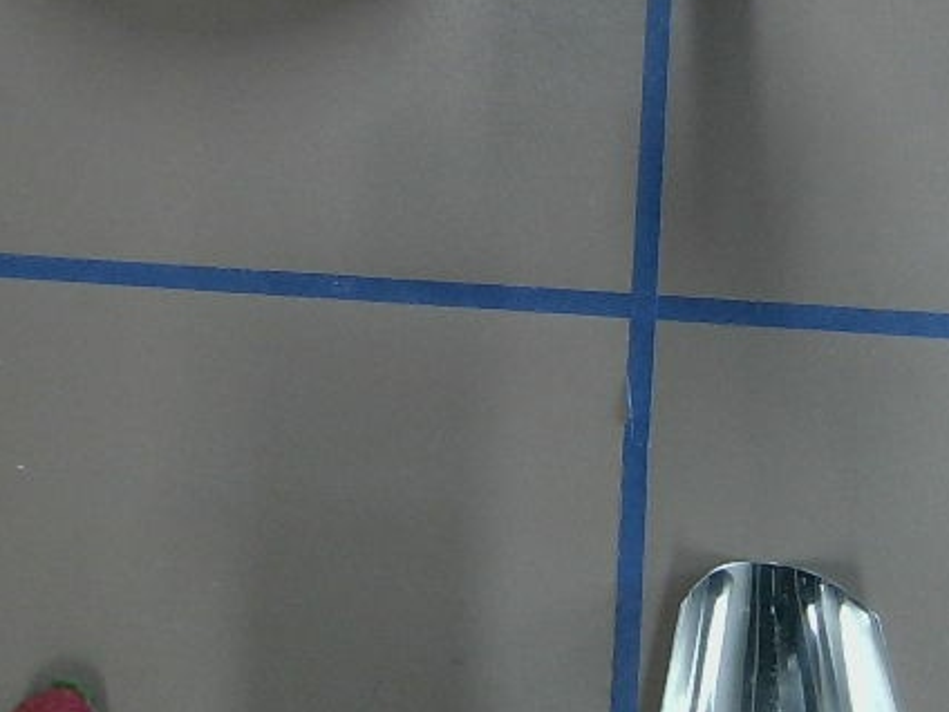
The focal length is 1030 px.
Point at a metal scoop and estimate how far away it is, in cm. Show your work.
Location: (780, 699)
Edge pixels: (668, 675), (887, 675)
Size in the image = 887 - 668 = 219 px
Real size ≈ 8.0 cm
Distance = focal length * real size / size in the image = 1030 * 8.0 / 219 = 37.6 cm
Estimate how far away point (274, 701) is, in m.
0.39
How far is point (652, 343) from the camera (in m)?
0.41
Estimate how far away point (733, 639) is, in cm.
38.5
